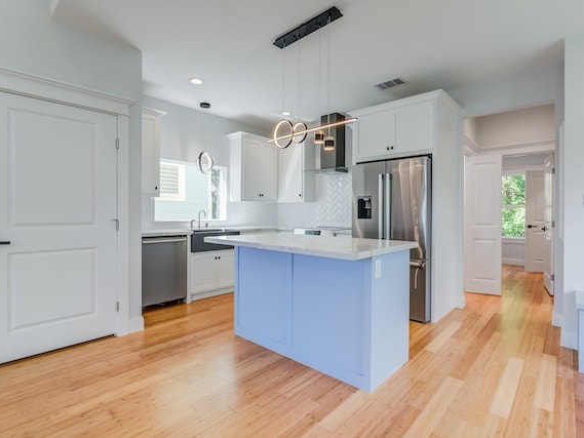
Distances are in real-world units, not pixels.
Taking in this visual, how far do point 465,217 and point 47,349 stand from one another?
5341mm

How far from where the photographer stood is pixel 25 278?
2.45 m

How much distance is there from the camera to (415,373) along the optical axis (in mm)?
2341

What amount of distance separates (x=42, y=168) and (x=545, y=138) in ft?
21.0

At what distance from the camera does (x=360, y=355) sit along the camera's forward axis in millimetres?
2144

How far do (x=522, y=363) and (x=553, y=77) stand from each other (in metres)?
2.86

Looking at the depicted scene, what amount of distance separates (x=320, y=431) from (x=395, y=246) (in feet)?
3.98

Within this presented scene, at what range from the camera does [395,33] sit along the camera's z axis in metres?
2.74

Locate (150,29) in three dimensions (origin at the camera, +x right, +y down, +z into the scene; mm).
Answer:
(-1205, -1613, 2695)

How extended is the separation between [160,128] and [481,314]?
180 inches

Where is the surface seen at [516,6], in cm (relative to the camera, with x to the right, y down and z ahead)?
(164, -155, 237)

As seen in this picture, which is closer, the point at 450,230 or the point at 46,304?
the point at 46,304

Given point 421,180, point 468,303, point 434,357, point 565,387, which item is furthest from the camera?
point 468,303

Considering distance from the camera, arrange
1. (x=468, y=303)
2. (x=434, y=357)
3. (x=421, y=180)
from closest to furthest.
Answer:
(x=434, y=357) < (x=421, y=180) < (x=468, y=303)

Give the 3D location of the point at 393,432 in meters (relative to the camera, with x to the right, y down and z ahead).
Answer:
(0.54, 1.13, 1.71)

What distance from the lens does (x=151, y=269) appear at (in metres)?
3.76

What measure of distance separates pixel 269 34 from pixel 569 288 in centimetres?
337

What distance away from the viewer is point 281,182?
5603 millimetres

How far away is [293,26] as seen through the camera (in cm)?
264

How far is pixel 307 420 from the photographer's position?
1802 millimetres

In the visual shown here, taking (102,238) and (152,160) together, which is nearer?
(102,238)

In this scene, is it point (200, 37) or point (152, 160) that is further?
point (152, 160)

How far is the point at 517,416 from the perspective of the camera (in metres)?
1.85
